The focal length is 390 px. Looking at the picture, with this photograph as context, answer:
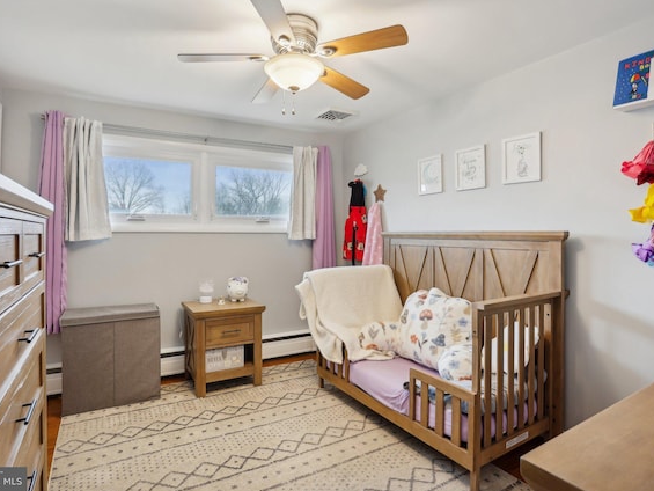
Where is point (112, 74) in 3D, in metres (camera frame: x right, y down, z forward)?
(-1.42, -1.13, 2.52)

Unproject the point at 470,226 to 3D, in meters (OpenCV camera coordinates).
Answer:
(1.02, -0.14, 2.78)

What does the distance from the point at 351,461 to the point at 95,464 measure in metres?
1.33

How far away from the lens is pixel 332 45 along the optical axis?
5.75 ft

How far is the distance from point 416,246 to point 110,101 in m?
2.66

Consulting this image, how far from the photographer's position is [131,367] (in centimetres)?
272

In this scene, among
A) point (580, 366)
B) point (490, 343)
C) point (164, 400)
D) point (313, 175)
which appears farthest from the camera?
point (313, 175)

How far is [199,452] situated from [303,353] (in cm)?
189

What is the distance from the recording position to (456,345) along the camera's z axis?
2.23 metres

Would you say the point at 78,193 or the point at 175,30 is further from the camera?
the point at 78,193

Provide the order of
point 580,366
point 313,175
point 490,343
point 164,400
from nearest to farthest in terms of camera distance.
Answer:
point 490,343 → point 580,366 → point 164,400 → point 313,175

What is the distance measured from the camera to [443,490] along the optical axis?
1809mm

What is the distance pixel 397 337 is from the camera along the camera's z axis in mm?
2736

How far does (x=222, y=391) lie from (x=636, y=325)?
8.65 feet

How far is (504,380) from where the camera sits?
6.68 ft

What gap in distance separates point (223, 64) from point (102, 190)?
141 cm

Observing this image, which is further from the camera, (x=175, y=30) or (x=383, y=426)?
(x=383, y=426)

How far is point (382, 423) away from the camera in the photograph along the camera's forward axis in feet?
8.07

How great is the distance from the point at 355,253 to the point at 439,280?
3.58 ft

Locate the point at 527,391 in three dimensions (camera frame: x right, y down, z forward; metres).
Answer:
(1.07, 0.78, 2.10)

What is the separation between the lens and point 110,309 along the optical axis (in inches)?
111

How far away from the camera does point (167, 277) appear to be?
3.28 metres

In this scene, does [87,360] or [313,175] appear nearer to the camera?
[87,360]
